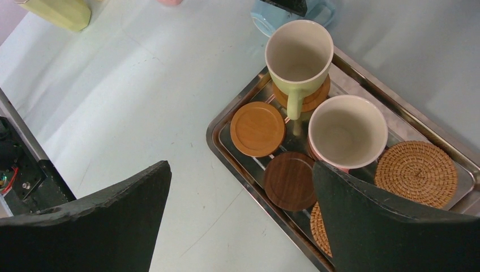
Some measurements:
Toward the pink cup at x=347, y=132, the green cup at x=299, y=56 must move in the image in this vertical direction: down.
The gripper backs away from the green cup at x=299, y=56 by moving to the left.
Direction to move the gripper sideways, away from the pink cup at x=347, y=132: left.
